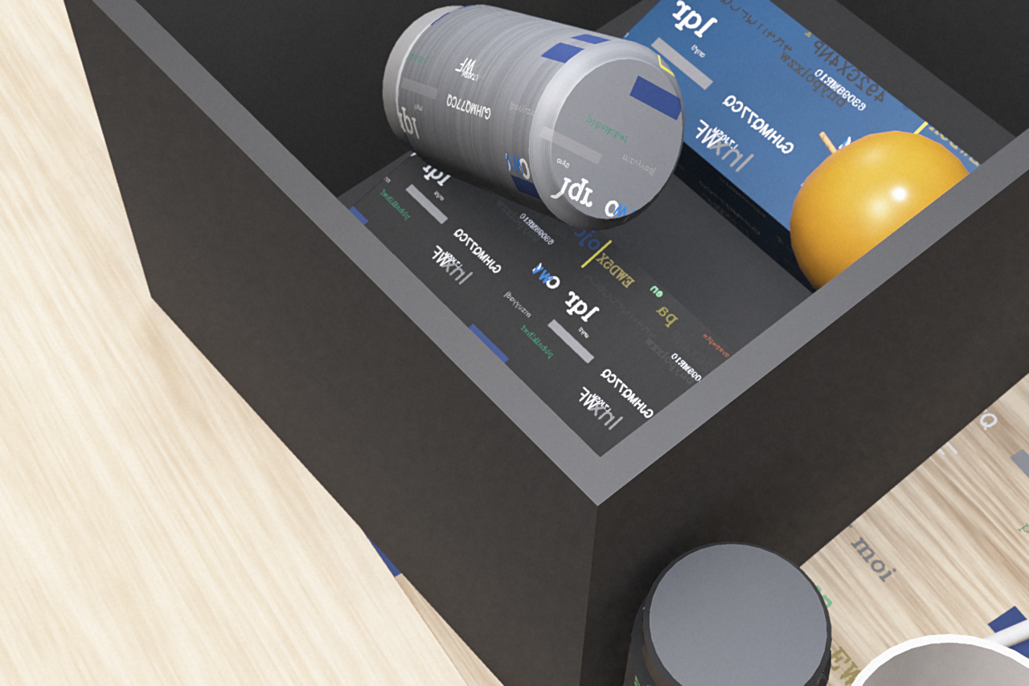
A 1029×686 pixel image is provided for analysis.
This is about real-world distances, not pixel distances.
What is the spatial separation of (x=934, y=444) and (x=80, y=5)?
407mm

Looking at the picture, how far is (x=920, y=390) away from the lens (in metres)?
0.69

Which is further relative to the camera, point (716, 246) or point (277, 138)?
point (716, 246)

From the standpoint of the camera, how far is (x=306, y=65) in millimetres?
767

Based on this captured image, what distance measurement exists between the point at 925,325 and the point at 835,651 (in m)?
0.17

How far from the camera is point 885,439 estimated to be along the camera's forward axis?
70.3 cm

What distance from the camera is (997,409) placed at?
2.604ft

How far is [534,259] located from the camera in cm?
73.0

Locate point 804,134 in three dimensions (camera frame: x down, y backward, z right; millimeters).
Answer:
(-93, -774, 130)

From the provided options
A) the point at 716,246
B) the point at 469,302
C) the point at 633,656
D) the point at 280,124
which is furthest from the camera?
the point at 716,246

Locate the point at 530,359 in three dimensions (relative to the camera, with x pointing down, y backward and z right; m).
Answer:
(0.007, -0.712, 0.007)

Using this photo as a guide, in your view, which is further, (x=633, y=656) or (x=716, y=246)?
(x=716, y=246)

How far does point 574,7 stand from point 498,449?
39.0 cm

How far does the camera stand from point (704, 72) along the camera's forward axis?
0.80 m

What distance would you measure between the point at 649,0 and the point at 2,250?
1.183ft

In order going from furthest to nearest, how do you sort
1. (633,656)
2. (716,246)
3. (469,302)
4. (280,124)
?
(716,246) → (280,124) → (469,302) → (633,656)

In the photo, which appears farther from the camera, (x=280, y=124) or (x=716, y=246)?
(x=716, y=246)

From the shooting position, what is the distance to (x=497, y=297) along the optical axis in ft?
2.38

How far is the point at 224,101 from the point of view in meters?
0.60

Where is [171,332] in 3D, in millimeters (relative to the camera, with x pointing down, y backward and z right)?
(-5, -814, -161)

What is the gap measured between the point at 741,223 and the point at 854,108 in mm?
85

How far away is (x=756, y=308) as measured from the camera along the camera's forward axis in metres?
0.82

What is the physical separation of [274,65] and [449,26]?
9.7 cm
